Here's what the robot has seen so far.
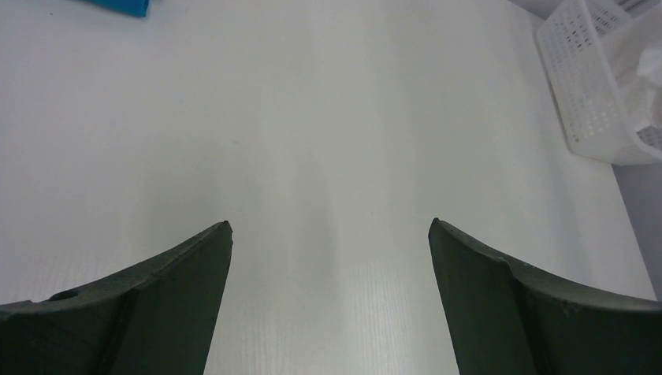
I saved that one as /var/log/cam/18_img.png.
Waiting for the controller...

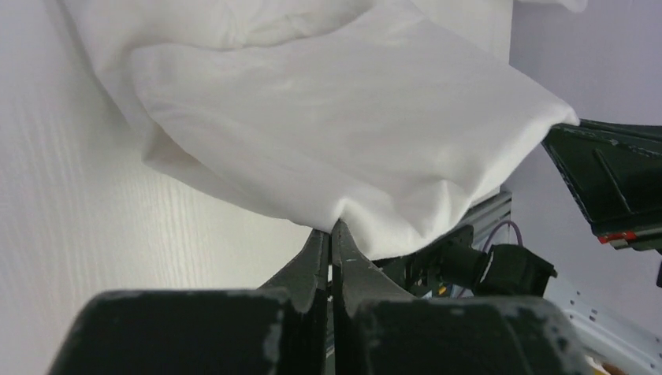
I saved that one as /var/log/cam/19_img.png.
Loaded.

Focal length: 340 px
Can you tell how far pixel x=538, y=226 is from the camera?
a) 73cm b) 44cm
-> a)
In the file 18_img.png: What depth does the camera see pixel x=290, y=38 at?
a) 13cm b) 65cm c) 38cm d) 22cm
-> c)
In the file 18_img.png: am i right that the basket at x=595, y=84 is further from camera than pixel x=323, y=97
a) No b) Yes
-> b)
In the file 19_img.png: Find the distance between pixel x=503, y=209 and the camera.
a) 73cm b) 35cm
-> a)
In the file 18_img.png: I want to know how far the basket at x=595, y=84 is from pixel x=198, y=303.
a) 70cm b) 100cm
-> a)
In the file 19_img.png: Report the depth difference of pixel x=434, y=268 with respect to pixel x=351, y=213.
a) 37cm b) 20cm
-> a)
